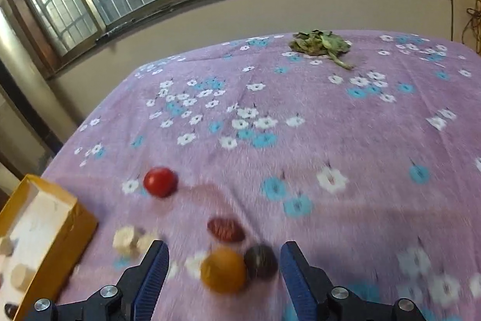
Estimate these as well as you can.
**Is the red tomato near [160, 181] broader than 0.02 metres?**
yes

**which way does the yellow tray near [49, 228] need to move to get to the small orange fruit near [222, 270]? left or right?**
right

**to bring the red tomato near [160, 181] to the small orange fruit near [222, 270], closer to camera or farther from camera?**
closer

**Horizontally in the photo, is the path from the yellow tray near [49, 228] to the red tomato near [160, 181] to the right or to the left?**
right

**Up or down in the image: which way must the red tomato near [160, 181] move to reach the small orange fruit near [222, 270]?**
down

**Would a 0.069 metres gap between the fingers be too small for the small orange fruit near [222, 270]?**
no

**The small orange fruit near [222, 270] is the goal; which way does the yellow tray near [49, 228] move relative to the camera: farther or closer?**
closer

